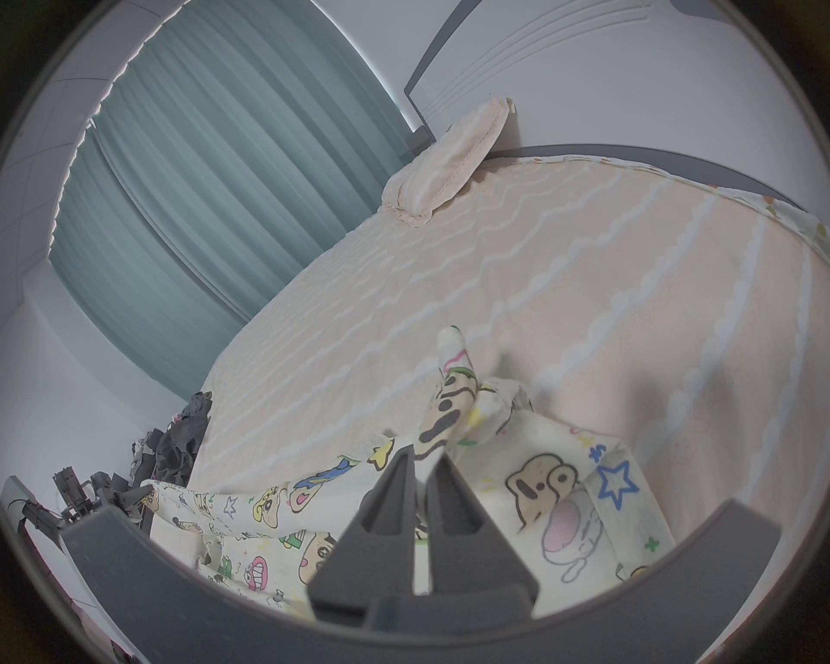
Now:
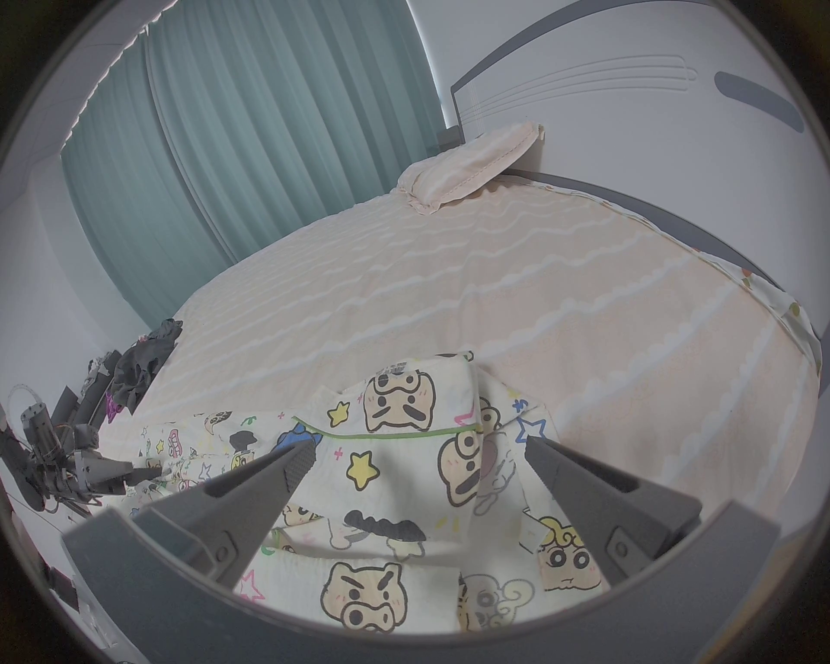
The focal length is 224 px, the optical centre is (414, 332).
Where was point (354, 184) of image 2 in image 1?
[340, 213]
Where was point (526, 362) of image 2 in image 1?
[590, 388]
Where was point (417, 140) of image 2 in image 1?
[388, 153]
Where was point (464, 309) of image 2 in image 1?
[498, 334]
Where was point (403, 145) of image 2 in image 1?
[375, 161]
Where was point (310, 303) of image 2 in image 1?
[327, 357]
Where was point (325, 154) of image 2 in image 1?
[303, 192]
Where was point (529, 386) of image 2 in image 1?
[600, 419]
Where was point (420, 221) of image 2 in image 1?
[417, 235]
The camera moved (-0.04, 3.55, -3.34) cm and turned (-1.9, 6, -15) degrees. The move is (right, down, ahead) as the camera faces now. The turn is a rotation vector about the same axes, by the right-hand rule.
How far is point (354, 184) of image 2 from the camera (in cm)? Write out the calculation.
In image 1: (340, 213)
Lens distortion: too large to triangulate
Depth by eye ≈ 126.3 cm
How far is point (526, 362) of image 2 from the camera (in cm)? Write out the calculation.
In image 1: (590, 388)
Lens distortion: too large to triangulate
Depth by eye ≈ 16.5 cm
